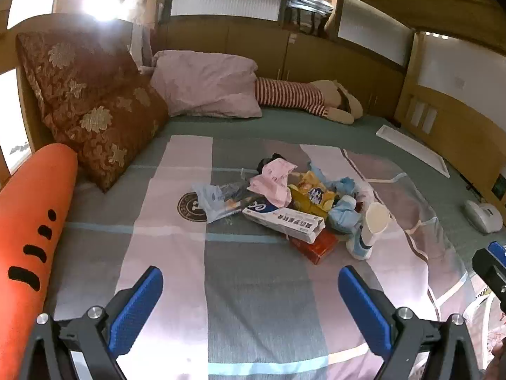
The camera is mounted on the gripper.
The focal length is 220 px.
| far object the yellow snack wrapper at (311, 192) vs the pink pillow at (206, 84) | pink pillow |
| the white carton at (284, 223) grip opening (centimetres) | 4.0 |
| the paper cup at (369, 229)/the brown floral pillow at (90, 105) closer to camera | paper cup |
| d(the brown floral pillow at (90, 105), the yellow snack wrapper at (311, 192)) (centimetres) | 51.6 |
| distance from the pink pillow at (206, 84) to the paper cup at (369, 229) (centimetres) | 79.7 |
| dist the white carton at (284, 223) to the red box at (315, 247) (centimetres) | 6.5 |
